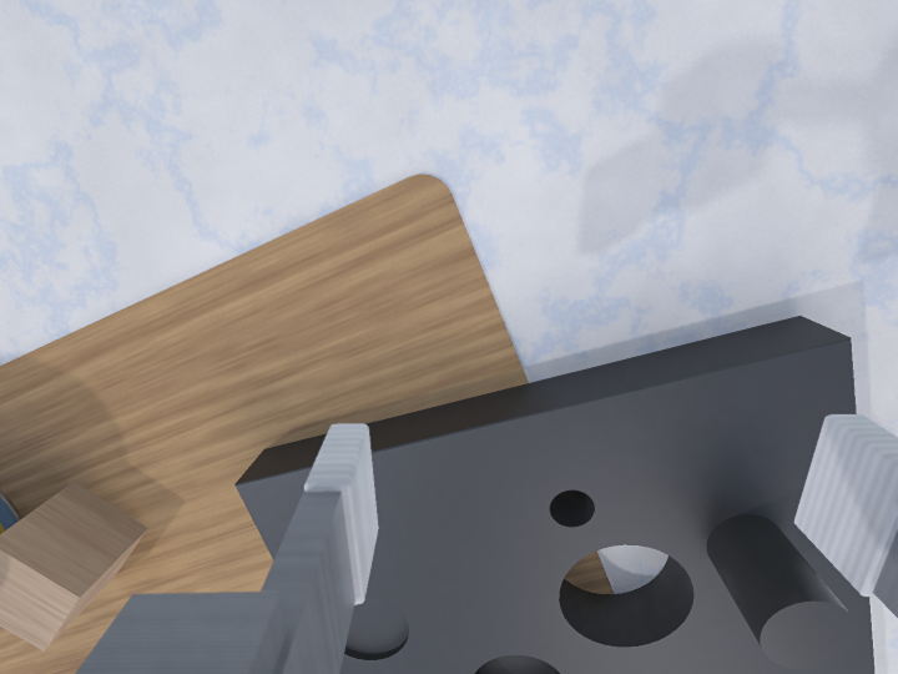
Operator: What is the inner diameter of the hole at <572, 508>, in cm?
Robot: 1.6
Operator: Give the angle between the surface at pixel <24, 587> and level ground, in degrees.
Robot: 0
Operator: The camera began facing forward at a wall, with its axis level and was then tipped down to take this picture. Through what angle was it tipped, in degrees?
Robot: 71
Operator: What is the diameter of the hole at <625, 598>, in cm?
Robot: 5.0
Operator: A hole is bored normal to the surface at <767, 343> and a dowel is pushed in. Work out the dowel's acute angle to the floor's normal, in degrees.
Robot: 90
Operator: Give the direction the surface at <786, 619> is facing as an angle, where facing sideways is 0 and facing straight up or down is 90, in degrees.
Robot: 90
